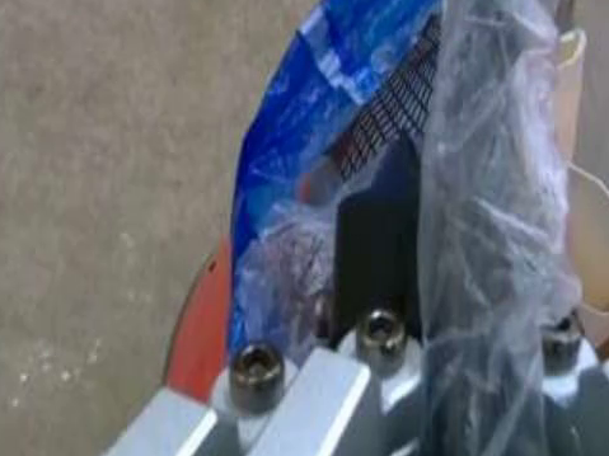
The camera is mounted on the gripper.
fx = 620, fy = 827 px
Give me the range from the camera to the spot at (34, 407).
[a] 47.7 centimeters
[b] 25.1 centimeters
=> [a]
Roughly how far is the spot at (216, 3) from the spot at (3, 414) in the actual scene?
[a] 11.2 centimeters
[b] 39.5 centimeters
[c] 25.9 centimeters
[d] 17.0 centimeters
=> [b]
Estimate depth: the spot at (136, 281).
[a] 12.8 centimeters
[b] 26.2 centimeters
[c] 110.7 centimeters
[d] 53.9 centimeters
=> [d]
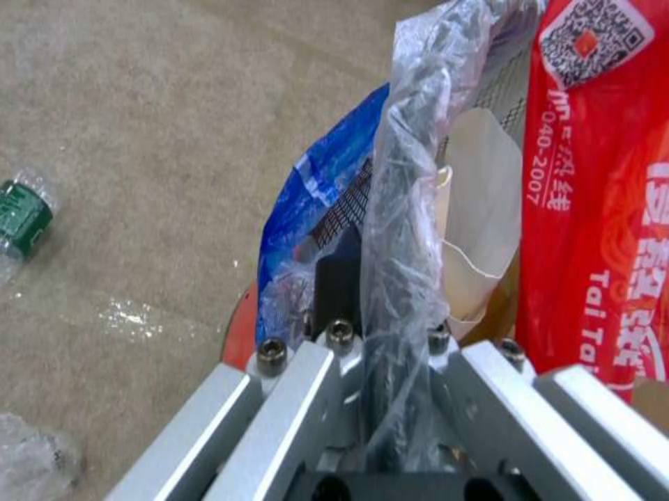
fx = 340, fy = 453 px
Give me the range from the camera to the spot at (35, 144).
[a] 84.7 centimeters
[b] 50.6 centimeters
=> [b]
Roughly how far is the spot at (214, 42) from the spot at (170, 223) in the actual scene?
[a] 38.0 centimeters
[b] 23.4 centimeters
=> [a]
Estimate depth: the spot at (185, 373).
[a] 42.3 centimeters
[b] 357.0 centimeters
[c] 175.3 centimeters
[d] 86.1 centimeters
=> [a]
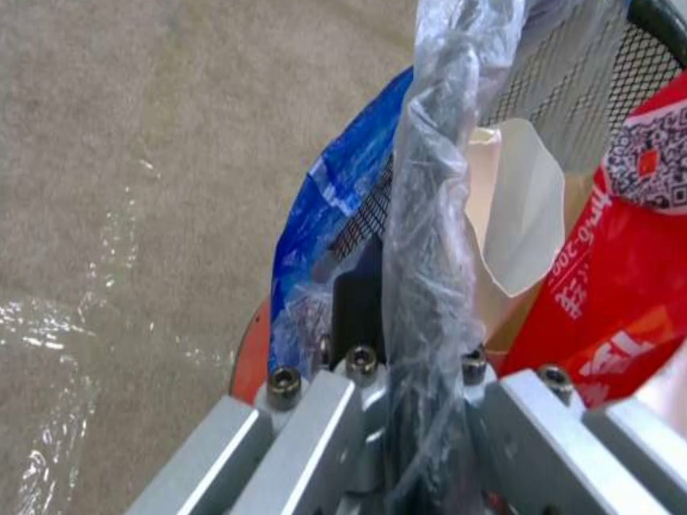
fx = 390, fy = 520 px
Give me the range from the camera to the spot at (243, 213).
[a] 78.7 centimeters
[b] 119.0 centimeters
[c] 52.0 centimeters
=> [c]
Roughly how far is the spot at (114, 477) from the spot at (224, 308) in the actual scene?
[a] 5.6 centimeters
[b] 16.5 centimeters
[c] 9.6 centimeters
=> [b]
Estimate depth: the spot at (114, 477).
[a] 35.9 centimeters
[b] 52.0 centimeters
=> [a]
